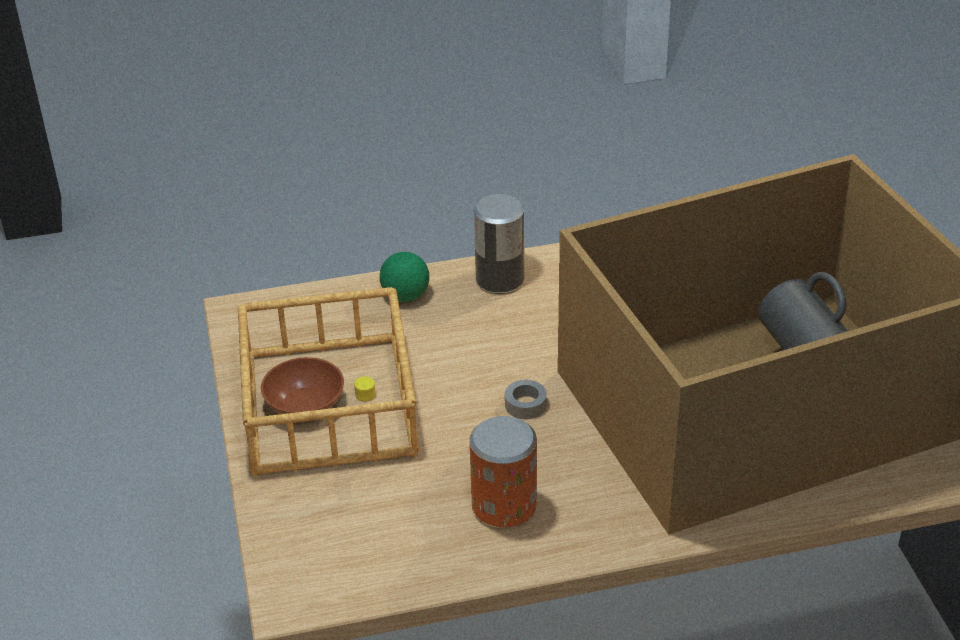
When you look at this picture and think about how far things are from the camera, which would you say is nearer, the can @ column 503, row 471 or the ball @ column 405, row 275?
The can.
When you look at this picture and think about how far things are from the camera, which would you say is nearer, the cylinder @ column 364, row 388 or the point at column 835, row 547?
The cylinder @ column 364, row 388.
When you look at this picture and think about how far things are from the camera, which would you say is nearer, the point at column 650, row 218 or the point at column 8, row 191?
The point at column 650, row 218.
